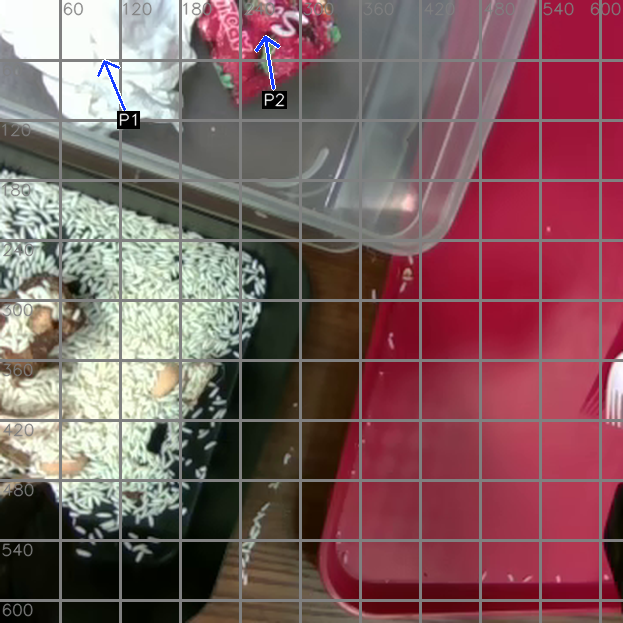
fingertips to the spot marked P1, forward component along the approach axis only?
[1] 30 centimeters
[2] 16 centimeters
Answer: 2
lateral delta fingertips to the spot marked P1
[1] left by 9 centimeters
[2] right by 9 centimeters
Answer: 1
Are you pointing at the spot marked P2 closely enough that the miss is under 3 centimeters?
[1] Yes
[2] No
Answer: 2
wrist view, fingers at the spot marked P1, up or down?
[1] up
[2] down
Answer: 1
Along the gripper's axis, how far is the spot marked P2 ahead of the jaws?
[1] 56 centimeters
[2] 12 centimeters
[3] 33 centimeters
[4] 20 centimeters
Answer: 4
